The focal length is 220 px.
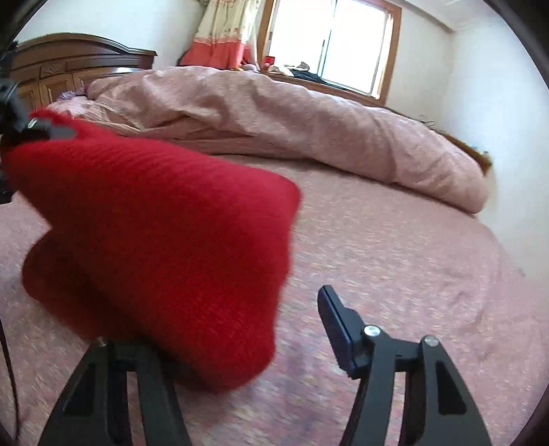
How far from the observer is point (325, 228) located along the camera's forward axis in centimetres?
27.0

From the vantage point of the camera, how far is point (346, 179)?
0.425 metres

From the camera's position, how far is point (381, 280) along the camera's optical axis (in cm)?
20.7

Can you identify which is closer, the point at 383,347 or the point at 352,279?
the point at 383,347

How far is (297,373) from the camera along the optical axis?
11.7 centimetres

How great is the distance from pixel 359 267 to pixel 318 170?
0.263 metres

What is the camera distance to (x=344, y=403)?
0.321 feet

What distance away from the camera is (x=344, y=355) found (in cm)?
7.0

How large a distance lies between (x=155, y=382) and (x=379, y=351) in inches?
3.09

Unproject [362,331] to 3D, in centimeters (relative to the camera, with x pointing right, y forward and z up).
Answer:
(3.7, 7.4, -4.3)

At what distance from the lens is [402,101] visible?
189.8cm

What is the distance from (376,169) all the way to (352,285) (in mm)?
326

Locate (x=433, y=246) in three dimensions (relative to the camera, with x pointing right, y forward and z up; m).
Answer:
(0.266, 0.284, -0.034)

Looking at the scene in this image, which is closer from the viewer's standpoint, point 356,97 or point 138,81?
point 138,81

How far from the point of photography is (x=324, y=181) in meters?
0.390

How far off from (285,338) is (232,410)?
0.067m

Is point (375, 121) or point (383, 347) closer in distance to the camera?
point (383, 347)

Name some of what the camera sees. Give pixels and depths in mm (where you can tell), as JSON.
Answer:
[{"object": "dark wooden headboard", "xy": [75, 68]}, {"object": "rumpled pink quilt", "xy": [291, 124], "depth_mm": 370}, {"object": "bright window", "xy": [330, 40]}, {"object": "curtain", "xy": [222, 33]}, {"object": "red garment", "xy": [162, 239]}]
